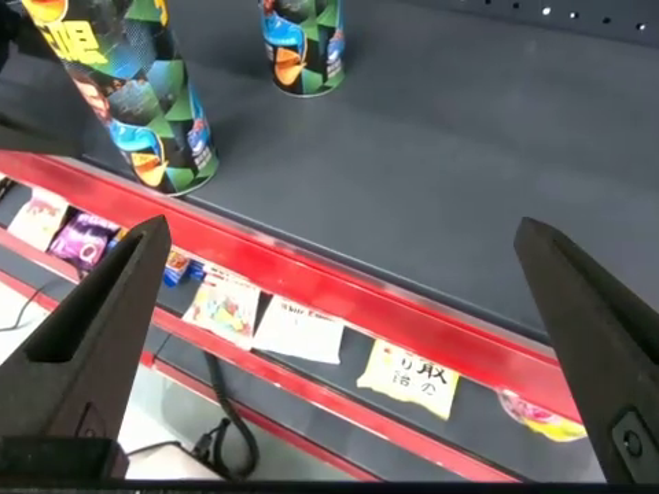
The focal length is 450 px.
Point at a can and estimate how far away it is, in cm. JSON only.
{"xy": [110, 40], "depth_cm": 22.1}
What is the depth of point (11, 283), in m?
1.332
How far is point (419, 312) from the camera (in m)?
0.274
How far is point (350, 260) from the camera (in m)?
0.294
